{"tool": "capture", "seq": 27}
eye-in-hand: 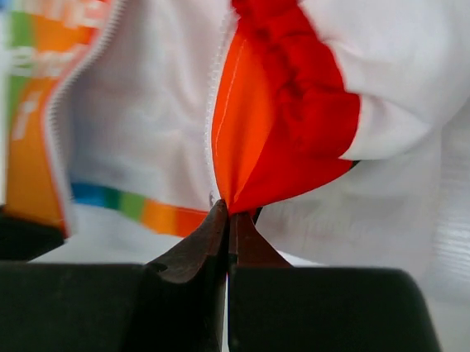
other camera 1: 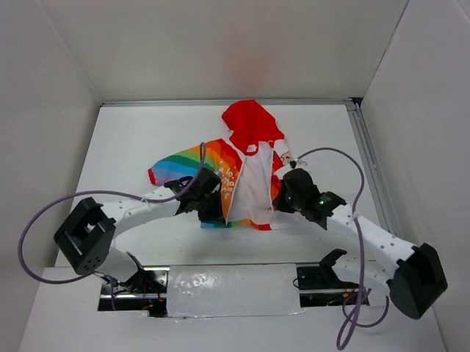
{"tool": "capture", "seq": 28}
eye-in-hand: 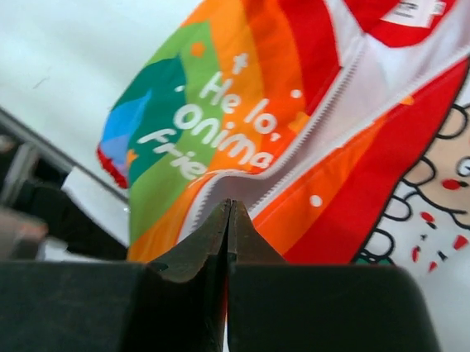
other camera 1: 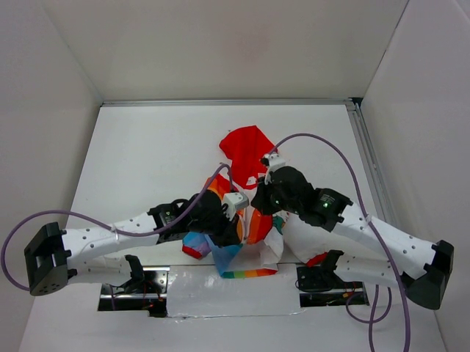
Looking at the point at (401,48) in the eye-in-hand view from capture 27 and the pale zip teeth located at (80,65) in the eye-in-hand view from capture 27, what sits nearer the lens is the point at (401,48) in the eye-in-hand view from capture 27.
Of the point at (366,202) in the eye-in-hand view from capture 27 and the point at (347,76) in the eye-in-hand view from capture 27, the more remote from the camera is the point at (366,202) in the eye-in-hand view from capture 27.
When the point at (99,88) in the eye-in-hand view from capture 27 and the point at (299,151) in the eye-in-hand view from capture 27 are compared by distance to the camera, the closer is the point at (299,151) in the eye-in-hand view from capture 27.
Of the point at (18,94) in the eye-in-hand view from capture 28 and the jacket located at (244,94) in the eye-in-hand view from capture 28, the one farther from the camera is the point at (18,94) in the eye-in-hand view from capture 28.
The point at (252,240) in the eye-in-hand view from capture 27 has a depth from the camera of 9.5cm.
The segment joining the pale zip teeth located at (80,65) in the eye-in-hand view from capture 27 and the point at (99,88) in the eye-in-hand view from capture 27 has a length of 2.8cm.
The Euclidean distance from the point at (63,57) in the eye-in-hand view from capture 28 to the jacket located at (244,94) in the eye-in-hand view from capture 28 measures 27.7cm.
